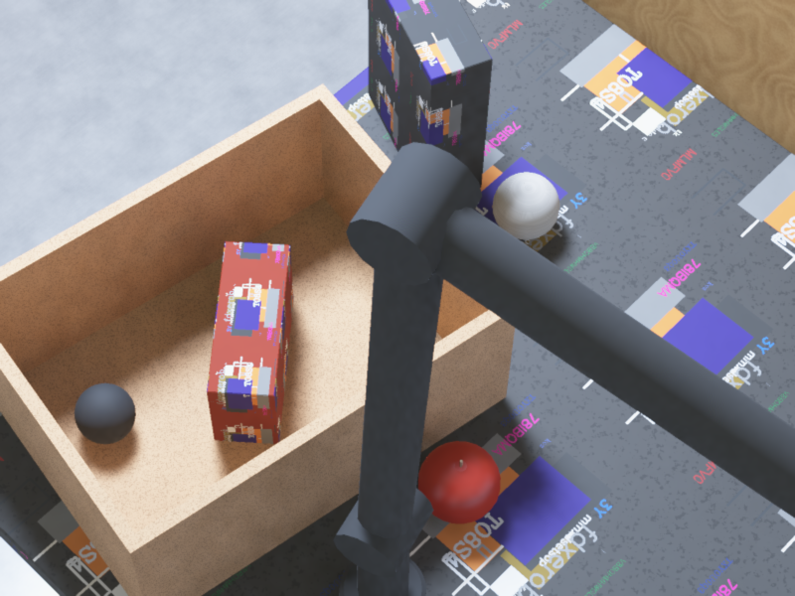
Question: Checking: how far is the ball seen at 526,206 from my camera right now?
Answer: The ball seen at 526,206 appears at a camera distance of 6.2 ft.

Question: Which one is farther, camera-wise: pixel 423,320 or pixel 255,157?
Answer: Of pixel 423,320 and pixel 255,157, the one with the larger depth is pixel 255,157.

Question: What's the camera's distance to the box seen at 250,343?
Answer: The box seen at 250,343 is at a depth of 5.7 ft.

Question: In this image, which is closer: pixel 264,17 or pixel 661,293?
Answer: Comparing how far pixel 264,17 and pixel 661,293 are from the camera, the nearer is pixel 661,293.

